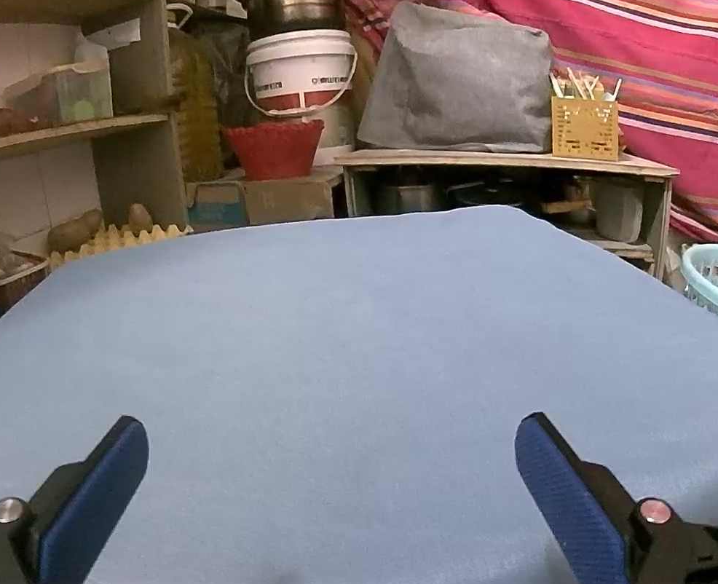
[request] Could you work out the distance between pixel <603, 360> and pixel <555, 203>? Give it in mm. A rough figure will do.
[reply] ~800 mm
[request] Which of pixel <156, 550> or pixel <633, 93> is the shorter distance from the camera?
[reply] Pixel <156, 550>.
[request] Pixel <149, 258> from pixel <633, 93>, distance? Give it in mm. A rough figure will do.
[reply] That's roughly 1276 mm.
